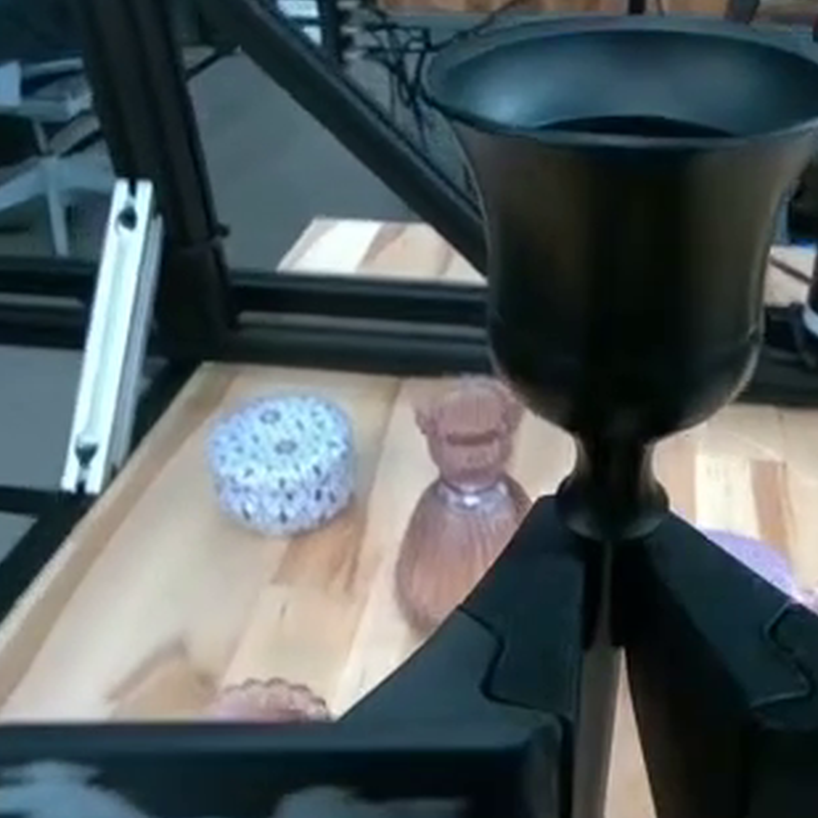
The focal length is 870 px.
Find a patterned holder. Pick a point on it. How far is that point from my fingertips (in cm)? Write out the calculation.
Where the fingertips would meet: at (617, 550), depth: about 10.9 cm
Patterned holder: at (281, 446), depth: about 36.4 cm
Ahead = object depth - fingertip depth = 36.4 - 10.9 = 25.5 cm
Right of the fingertips: about -11.6 cm
Down from the fingertips: about -0.1 cm
Total distance = sqrt(ahead^2 + right^2 + down^2) = sqrt(25.5^2 + (-11.6)^2 + (-0.1)^2) = 28.0 cm
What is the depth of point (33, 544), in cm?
37.2
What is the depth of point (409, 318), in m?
0.491
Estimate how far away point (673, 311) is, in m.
0.078
